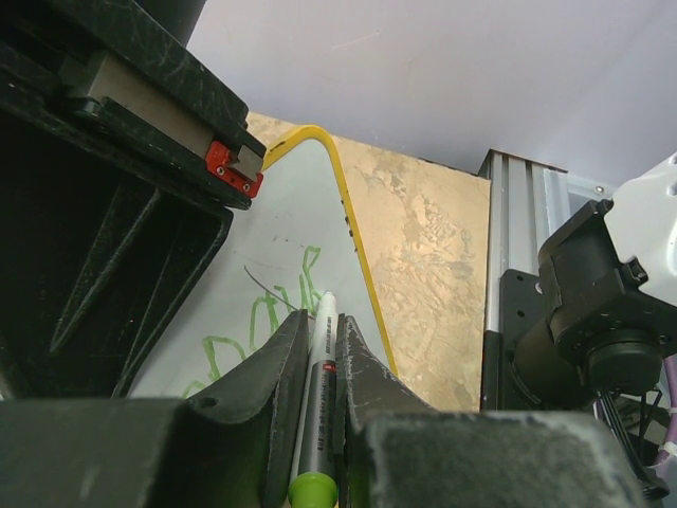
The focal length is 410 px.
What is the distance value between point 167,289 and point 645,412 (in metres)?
0.365

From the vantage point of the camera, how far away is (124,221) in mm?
99

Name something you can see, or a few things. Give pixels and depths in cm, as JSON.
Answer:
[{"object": "whiteboard", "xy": [302, 212], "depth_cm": 18.2}, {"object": "marker", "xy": [319, 365], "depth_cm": 11.7}]

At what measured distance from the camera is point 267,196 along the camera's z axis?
163mm

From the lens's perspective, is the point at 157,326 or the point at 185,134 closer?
the point at 185,134

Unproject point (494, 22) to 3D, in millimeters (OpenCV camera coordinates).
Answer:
(151, -238, 414)

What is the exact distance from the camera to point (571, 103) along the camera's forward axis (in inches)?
17.80

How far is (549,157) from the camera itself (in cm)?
50.4

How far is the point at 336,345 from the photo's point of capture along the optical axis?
126 mm

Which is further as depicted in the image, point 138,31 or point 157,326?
point 157,326

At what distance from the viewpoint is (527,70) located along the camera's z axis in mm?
438

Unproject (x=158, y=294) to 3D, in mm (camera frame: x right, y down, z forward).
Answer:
(-53, 11, 116)

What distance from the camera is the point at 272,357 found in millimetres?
99

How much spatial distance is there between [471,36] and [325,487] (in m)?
0.464

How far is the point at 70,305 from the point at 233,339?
0.067 meters

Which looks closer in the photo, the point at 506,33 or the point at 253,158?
the point at 253,158

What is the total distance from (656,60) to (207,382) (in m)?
0.512

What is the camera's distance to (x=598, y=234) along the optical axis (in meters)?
0.228
